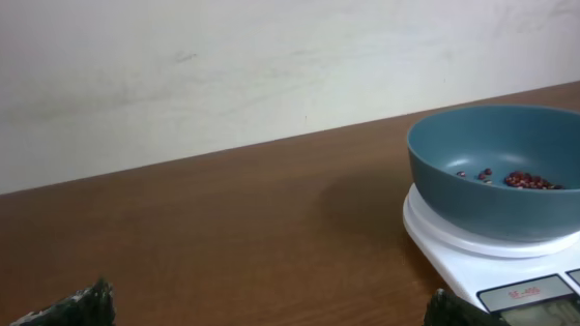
How far is the scale @ <533, 283> in front of your fingers, counting only the direction they point? Round it. Use a full sentence. -> The forward distance from the fingertips along the tool axis to the scale @ <533, 283> is 13 centimetres.
Which side of the fingers is the scale @ <533, 283> on, and how far over? Round it. Use a full sentence. -> Seen from the wrist camera, the scale @ <533, 283> is offset from the fingertips by 20 centimetres right.
lateral delta fingertips to the bowl @ <545, 141>
Round it. Use a full sentence. -> The left/right displacement of the bowl @ <545, 141> relative to the tool tip is 27 centimetres right.
What is the remaining forward travel for the fingers to reach the bowl @ <545, 141>? Round it. Use a full sentence. -> Along the gripper's pointing direction, the bowl @ <545, 141> lies ahead of the fingertips by 25 centimetres.
